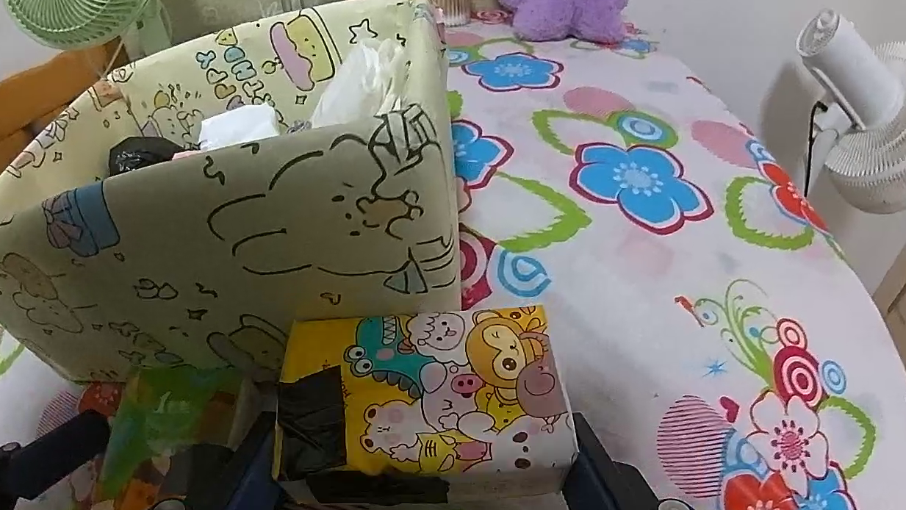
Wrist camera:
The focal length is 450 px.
Could you tell me how long the yellow cartoon tissue pack at <426, 408> is in the real world (centimetres)? Leave out the unit.
7.1
Find the depth of the yellow cartoon tissue pack at <426, 408>. (Unit: centimetres) Leave out the unit.
10.7
